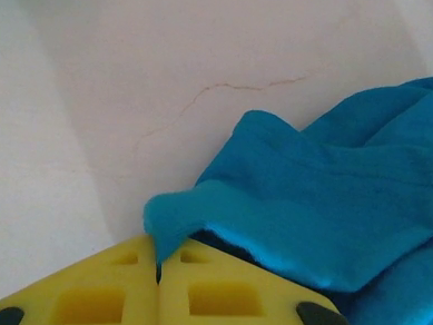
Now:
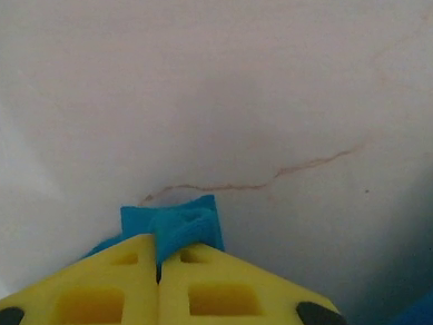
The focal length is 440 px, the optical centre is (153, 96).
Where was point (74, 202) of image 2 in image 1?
[168, 85]
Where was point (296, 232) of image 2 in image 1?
[275, 110]
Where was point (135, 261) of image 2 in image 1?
on the gripper
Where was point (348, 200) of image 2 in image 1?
[299, 99]
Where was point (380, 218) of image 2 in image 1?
[312, 108]
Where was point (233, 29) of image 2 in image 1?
[252, 18]
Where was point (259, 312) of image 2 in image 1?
on the gripper
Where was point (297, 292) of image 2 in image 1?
on the gripper
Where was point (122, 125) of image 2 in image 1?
[197, 52]
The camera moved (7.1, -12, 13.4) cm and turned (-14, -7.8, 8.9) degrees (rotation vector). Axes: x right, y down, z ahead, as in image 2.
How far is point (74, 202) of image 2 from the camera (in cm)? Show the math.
In image 1: (168, 85)
Lens distortion: small
Without the rotation = (168, 85) rotated by (14, 7.8, -8.9) degrees = (220, -33)
Shift in y = -33 - 202 = -235 px
Pixels from centre = -33 - 96 = -129 px
Depth = (focal length · move down - pixels from centre · move ahead) / shift = (440 · (-12) - (-129) · 13.4) / (-235) = (-5280 - (-1728.6)) / (-235) = -3551.4 / (-235) = 15.1 cm
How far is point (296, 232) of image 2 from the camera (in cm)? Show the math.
In image 1: (275, 110)
Lens distortion: small
Without the rotation = (275, 110) rotated by (14, 7.8, -8.9) degrees = (339, -27)
Shift in y = -27 - 232 = -259 px
Pixels from centre = -27 - 96 = -123 px
Depth = (focal length · move down - pixels from centre · move ahead) / shift = (440 · (-12) - (-123) · 13.4) / (-259) = (-5280 - (-1648.2)) / (-259) = -3631.8 / (-259) = 14.0 cm
